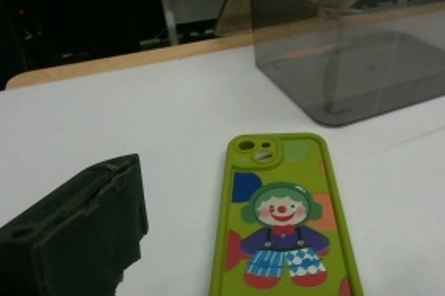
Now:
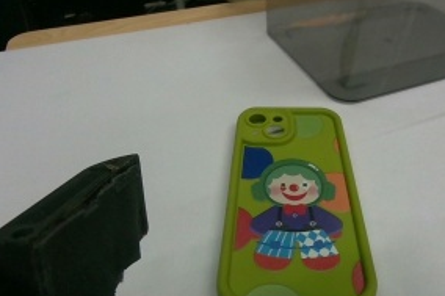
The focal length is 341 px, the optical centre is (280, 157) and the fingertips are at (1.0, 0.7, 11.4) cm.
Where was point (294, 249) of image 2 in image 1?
[283, 268]
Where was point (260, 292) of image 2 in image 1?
out of view
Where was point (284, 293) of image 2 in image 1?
out of view
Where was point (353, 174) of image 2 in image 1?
[339, 194]
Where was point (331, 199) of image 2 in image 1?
[318, 219]
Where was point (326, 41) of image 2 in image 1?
[310, 71]
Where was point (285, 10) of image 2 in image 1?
[271, 43]
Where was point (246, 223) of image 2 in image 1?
[236, 244]
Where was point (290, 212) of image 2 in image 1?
[279, 232]
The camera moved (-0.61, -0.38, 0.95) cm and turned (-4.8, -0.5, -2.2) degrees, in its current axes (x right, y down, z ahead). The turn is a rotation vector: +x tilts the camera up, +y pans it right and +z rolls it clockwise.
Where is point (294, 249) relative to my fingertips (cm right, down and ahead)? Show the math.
In image 1: (283, 268)
Lens distortion: small
Without the rotation = (283, 268) rotated by (4.8, 0.5, 2.2) degrees = (282, 237)
Disparity in x = 282 - 294 = -12 px
Pixels from centre = 282 - 280 = 2 px
Depth = (focal length × move right - pixels from centre × move ahead) / disparity = (341 × (-0.61) - 2 × 0.95) / (-12) = (-208.01 - 1.9) / (-12) = -209.91 / (-12) = 17.5 cm
Right of the camera = (x - centre x) × depth / focal length = (294 - 280) × 17.5 / 341 = 0.7 cm
Down from the camera = (y - centre y) × depth / focal length = (249 - 157) × 17.5 / 341 = 4.7 cm
From the fingertips = (right, down, depth) - fingertips = (0.7, 4.7, 17.5) - (1.0, 0.7, 11.4) = (-0.3, 4.0, 6.1) cm
Between the fingers? no
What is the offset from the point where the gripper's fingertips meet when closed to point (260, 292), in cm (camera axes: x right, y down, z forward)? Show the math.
In image 1: out of view, so can't triangulate
Estimated depth ≈ 15.7 cm
Right of the camera = (x - centre x) × depth / focal length = (260 - 280) × 15.7 / 341 = -0.9 cm
Down from the camera = (y - centre y) × depth / focal length = (292 - 157) × 15.7 / 341 = 6.2 cm
From the fingertips = (right, down, depth) - fingertips = (-0.9, 6.2, 15.7) - (1.0, 0.7, 11.4) = (-1.9, 5.5, 4.3) cm
Between the fingers? no
